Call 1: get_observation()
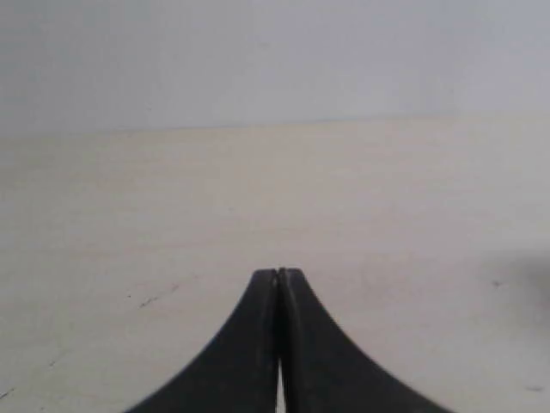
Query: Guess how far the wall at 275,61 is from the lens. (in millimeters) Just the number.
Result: 644
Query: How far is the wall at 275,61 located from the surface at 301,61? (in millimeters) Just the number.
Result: 40
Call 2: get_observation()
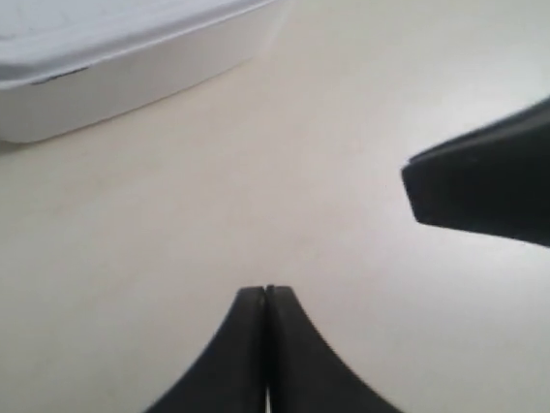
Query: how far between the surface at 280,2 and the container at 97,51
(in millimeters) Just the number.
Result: 102
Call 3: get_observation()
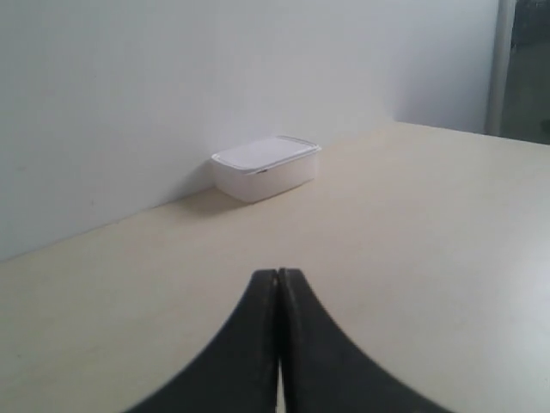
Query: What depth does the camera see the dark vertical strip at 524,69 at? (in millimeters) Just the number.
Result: 1559
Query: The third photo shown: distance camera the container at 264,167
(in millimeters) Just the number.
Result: 719
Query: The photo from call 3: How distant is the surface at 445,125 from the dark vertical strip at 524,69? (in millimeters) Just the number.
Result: 519
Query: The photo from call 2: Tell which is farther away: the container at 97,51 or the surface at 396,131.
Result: surface at 396,131
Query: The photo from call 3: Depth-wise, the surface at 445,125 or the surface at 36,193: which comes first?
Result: surface at 36,193
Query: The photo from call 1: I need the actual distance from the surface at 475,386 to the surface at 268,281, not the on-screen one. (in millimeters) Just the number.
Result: 273
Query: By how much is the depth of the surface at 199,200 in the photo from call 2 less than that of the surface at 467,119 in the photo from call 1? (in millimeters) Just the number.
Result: 501
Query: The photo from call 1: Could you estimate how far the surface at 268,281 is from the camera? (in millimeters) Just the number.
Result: 106
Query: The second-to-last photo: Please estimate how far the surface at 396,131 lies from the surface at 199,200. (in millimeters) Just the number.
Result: 145
